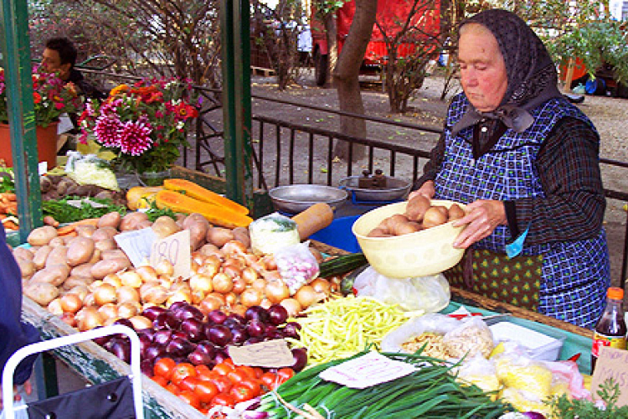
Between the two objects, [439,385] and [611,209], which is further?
[611,209]

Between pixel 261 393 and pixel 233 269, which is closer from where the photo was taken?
pixel 261 393

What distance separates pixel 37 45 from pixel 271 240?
12077 millimetres

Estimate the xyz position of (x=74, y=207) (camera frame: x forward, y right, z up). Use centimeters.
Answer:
(383, -139, 1)

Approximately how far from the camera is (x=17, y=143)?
340 cm

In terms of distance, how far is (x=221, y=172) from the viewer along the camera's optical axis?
943cm

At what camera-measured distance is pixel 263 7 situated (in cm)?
1281

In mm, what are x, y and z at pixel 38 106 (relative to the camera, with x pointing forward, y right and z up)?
(4422, -1845, 692)

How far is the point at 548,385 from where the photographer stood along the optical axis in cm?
183

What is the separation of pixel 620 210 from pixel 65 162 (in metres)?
6.40

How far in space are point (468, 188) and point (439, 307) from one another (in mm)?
566

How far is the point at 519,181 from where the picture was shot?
2648mm

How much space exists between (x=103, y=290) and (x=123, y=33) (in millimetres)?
9226

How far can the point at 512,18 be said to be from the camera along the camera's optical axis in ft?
8.47

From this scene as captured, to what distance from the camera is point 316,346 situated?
2262 millimetres

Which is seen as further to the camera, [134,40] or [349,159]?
[134,40]

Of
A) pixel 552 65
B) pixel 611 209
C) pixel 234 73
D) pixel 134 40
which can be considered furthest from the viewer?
pixel 134 40

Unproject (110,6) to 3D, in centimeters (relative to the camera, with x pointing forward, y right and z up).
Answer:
(959, -295, 295)

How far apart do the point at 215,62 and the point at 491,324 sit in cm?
890

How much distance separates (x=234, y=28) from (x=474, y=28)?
1641mm

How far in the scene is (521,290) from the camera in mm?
2746

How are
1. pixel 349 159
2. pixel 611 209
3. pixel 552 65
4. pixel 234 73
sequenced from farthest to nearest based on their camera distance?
pixel 611 209 → pixel 349 159 → pixel 234 73 → pixel 552 65

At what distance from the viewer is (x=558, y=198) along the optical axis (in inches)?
97.5
